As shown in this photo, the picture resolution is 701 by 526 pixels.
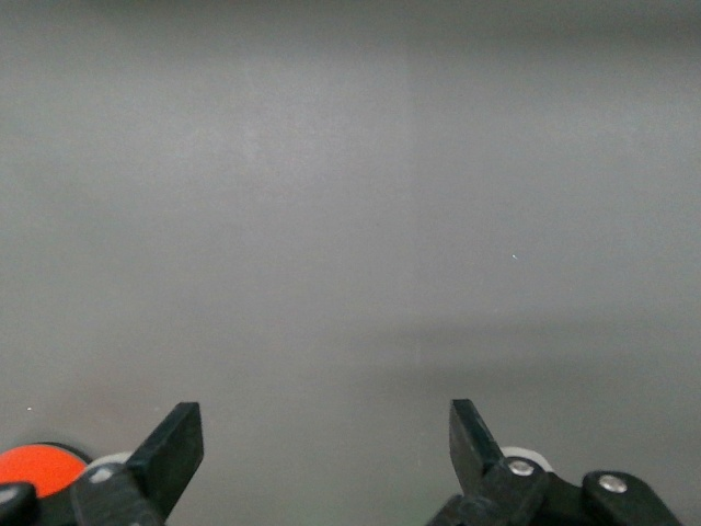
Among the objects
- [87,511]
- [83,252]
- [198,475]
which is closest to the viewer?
[87,511]

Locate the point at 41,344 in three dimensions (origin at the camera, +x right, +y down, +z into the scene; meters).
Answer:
(-0.440, 0.108, 0.592)

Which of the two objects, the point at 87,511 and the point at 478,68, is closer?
the point at 87,511

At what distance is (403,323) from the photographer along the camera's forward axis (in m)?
0.585

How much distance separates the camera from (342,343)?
1.934ft

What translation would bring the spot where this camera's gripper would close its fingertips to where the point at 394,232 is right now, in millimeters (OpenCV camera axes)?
(65, -109, 405)

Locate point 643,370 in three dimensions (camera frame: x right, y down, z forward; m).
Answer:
(0.407, 0.145, 0.592)

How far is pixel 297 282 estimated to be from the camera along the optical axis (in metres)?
0.579

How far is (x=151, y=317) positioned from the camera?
1.924 feet

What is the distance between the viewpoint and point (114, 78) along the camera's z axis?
0.547 meters

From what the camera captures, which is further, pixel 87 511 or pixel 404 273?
pixel 404 273

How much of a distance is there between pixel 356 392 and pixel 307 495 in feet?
0.575

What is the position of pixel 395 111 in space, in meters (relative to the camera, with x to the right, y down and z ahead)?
(0.055, -0.203, 0.550)

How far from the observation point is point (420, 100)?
0.548 meters

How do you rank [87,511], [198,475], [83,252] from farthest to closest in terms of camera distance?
1. [198,475]
2. [83,252]
3. [87,511]

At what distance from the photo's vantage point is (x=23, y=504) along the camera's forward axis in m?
0.101

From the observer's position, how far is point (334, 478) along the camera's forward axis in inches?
24.22

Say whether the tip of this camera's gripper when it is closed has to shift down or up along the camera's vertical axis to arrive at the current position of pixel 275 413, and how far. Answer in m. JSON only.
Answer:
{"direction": "down", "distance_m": 0.145}

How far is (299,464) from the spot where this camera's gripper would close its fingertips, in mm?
505

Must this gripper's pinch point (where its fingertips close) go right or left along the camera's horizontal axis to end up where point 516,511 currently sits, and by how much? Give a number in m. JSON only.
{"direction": "right", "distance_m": 0.045}

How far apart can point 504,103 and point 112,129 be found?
51.5 cm

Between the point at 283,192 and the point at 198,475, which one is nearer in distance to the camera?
the point at 283,192

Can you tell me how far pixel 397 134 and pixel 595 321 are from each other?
374mm

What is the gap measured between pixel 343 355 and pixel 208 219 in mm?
261

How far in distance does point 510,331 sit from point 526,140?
10.11 inches

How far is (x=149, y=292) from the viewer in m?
0.582

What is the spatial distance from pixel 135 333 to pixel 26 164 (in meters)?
0.266
